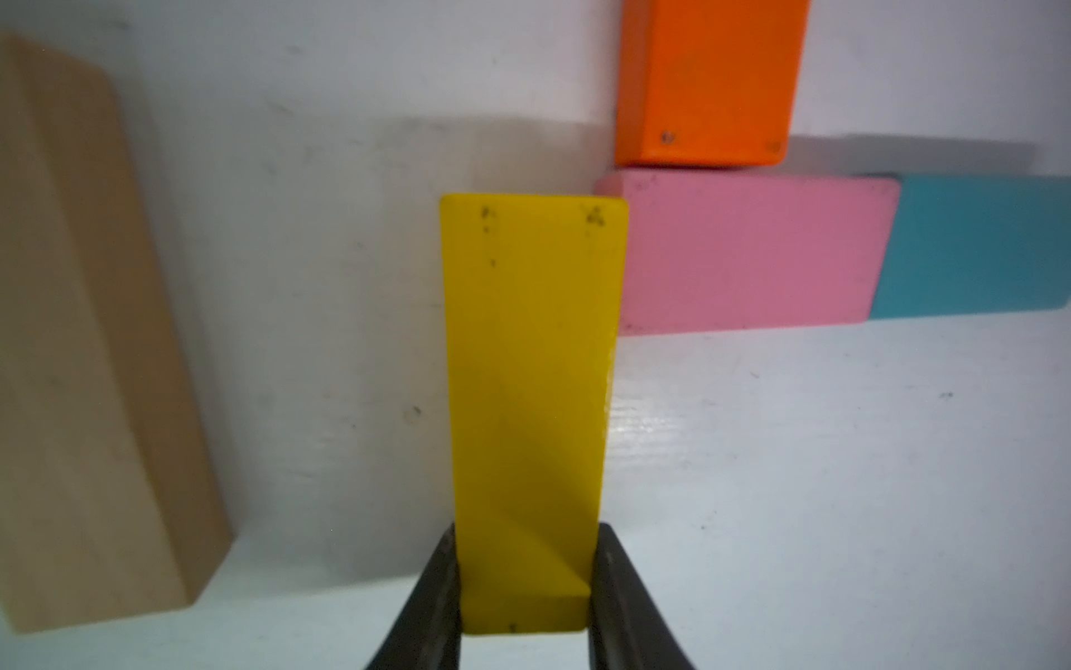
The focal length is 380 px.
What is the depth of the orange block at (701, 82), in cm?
6.2
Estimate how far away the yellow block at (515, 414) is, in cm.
7.2
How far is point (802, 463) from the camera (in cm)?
9.6
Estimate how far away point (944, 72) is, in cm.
7.1
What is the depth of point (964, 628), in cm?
13.2
